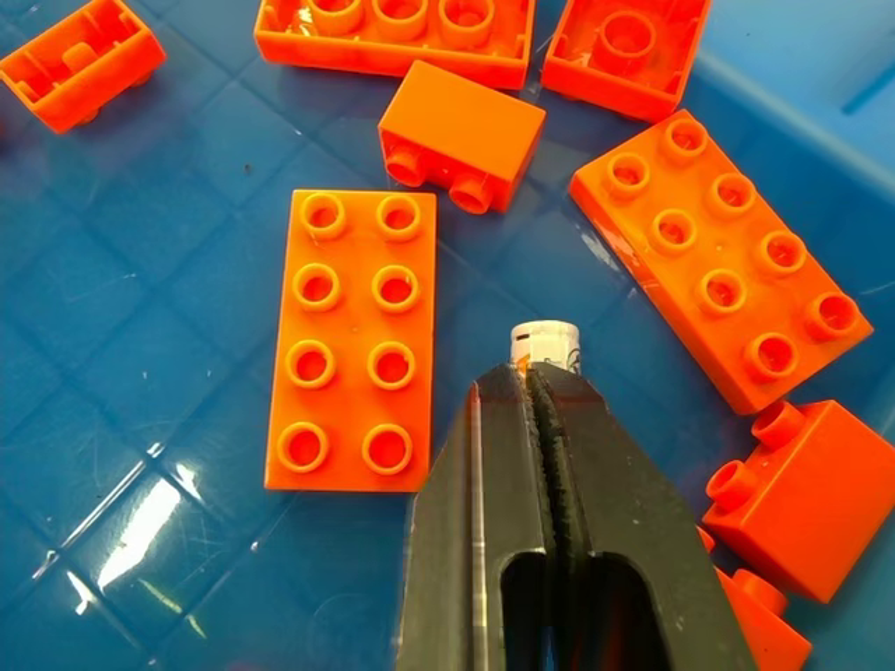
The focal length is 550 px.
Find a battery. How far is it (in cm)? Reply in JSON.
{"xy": [546, 340], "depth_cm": 11.2}
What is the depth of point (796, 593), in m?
0.097
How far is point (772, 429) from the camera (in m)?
0.104
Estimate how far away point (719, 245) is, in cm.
11.5
